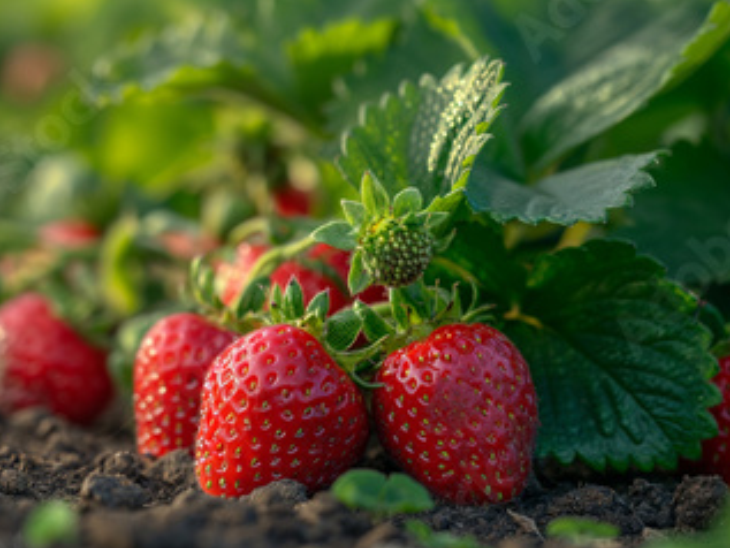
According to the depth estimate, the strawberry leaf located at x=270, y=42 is 430 mm from the camera.
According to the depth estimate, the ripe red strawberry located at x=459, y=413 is 329 mm from the camera.
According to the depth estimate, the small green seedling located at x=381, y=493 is 310 mm from the camera.
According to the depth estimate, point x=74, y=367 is 434 mm from the camera.
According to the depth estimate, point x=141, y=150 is 502 mm from the camera.
